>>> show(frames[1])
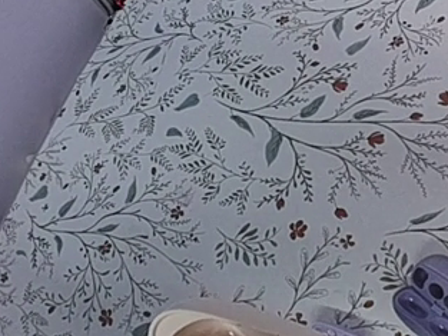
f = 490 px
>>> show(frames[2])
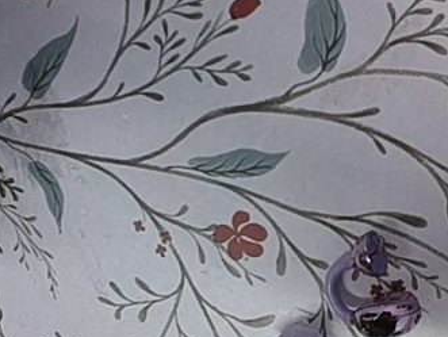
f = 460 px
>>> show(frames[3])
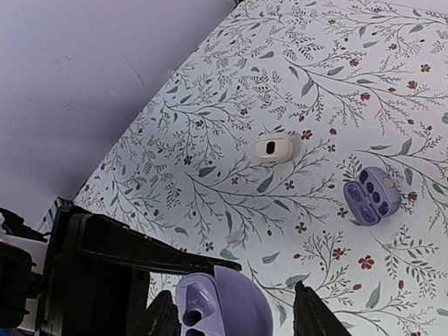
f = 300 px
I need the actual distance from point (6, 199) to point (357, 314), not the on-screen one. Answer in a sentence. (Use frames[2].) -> I get 0.13 meters.
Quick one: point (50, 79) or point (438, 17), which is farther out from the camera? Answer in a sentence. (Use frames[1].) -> Point (50, 79) lies farther out.
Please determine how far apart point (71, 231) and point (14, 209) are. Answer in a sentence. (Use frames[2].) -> The distance is about 0.03 meters.
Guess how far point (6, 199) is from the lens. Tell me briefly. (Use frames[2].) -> Around 0.17 meters.
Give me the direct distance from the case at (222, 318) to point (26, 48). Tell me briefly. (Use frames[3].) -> About 0.65 meters apart.
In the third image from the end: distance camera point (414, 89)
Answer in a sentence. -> That's 0.42 meters.
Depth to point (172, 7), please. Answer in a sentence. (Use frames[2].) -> The depth is 0.13 meters.
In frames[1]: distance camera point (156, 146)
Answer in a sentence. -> I'd say 0.53 meters.
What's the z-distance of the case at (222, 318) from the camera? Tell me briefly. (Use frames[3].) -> 0.11 meters from the camera.
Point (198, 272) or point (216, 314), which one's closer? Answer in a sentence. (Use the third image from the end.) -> I'd say point (216, 314).
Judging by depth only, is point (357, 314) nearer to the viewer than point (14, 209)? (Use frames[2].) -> Yes.
